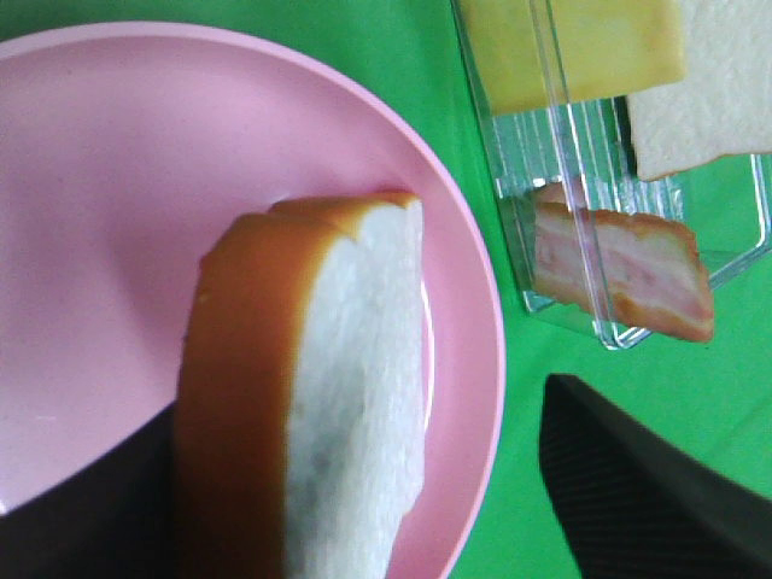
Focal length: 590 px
Distance from the fingertips to the bread slice at pixel (712,115): 23.3cm.
Moving straight along its axis, the tool tip reaches the level of the plate at pixel (148,132) after 6.8cm.
Pointing the TCP at the plate at pixel (148,132) means moving it in the image up.
To bring the tool in line with the plate at pixel (148,132), nudge it left.
